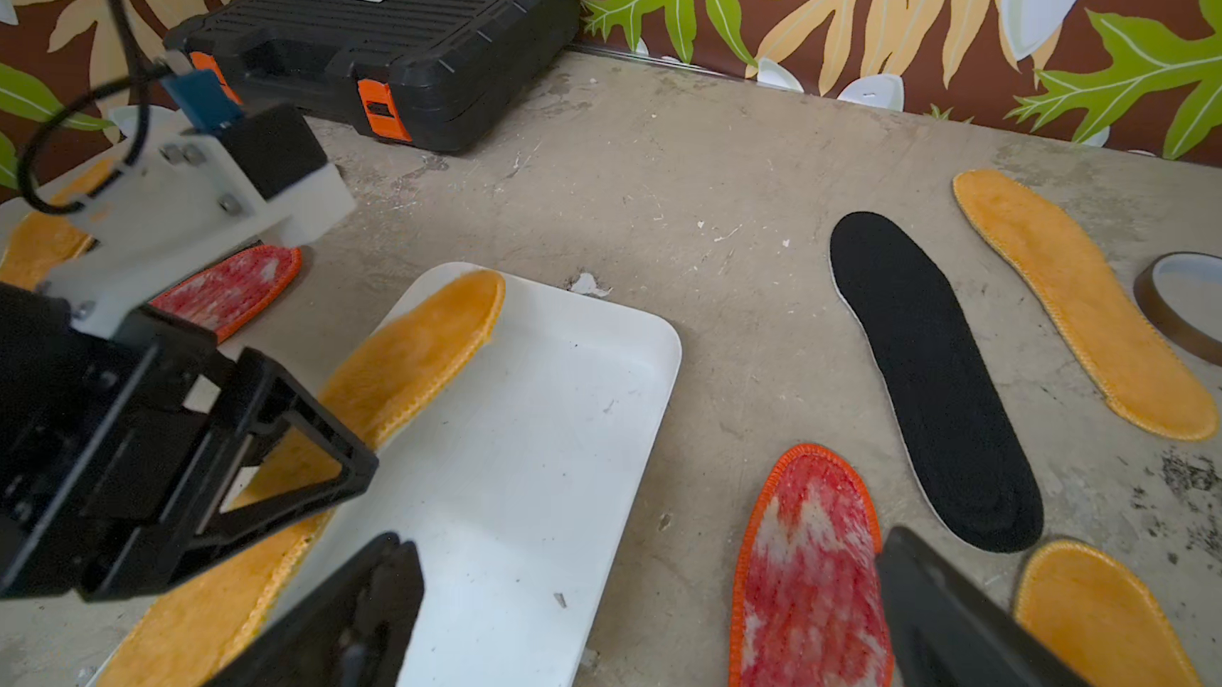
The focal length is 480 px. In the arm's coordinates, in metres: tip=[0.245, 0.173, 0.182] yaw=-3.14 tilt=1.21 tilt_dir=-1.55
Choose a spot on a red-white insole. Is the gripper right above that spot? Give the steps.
Red-white insole: pixel (810, 597)
Going straight down, the gripper lands at: (655, 673)
Offset right in the image ≈ 0.075 m
Offset up in the image ≈ 0.028 m
Image right, in the arm's axes = (cos(yaw), sin(yaw)) = (cos(-3.14), sin(-3.14)) = (-1.000, -0.002)
Image up, in the arm's axes = (-sin(yaw), cos(yaw)) = (0.002, -1.000)
Move = offset right × image right + offset up × image up = 0.075 × (-1.000, -0.002) + 0.028 × (0.002, -1.000) = (-0.075, -0.028) m
Goal = tip + move = (0.245, 0.173) + (-0.075, -0.028) = (0.170, 0.145) m
Length of the move = √((-0.075)² + (-0.028)²) = 0.080 m
Lined up (within 0.02 m)? 0.080 ≥ 0.02, so no
